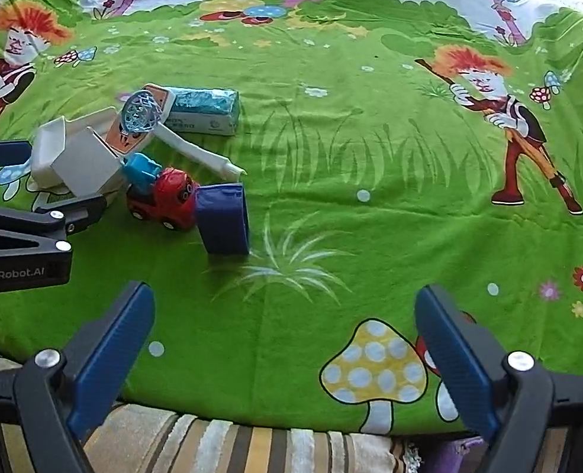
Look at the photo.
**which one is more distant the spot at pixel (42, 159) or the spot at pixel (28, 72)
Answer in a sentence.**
Given the spot at pixel (42, 159) and the spot at pixel (28, 72), the farther one from the lens is the spot at pixel (28, 72).

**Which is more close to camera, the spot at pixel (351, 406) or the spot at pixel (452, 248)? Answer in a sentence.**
Of the spot at pixel (351, 406) and the spot at pixel (452, 248), the lower depth value goes to the spot at pixel (351, 406).

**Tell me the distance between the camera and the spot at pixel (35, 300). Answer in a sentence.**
From the viewpoint of this photo, the spot at pixel (35, 300) is 21.1 cm away.

